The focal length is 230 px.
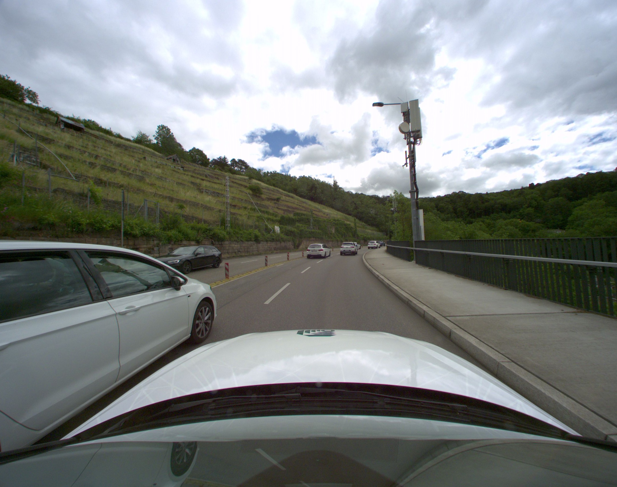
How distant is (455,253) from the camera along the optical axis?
856 centimetres

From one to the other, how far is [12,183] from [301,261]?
15409 mm

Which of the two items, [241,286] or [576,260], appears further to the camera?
[241,286]

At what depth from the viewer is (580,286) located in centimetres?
420

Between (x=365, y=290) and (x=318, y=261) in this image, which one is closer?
(x=365, y=290)

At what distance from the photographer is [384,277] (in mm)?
8770

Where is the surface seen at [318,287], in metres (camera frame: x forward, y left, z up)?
(8.01, -0.20, -1.55)

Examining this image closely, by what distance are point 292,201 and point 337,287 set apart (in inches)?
2614

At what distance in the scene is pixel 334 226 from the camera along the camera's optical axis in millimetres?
64413

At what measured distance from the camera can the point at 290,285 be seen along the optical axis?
8.46 meters

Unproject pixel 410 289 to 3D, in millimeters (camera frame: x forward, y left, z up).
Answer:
(6633, -2817, -1351)

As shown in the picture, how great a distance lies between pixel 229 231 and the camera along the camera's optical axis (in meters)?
24.8

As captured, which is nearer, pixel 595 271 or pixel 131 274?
pixel 131 274

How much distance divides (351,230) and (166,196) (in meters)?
56.0

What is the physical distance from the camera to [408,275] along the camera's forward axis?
906 centimetres

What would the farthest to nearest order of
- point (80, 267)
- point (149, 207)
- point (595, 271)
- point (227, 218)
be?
point (227, 218), point (149, 207), point (595, 271), point (80, 267)

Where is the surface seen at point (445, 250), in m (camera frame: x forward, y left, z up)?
(9.01, -5.18, -0.31)

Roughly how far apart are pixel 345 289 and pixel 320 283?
4.70 feet

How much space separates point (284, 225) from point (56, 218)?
35450 millimetres

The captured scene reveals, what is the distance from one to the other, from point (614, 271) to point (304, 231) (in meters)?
42.7

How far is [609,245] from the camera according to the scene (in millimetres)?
3750

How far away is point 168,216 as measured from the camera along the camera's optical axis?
17849 mm

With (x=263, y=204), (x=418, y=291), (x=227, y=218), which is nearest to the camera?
(x=418, y=291)
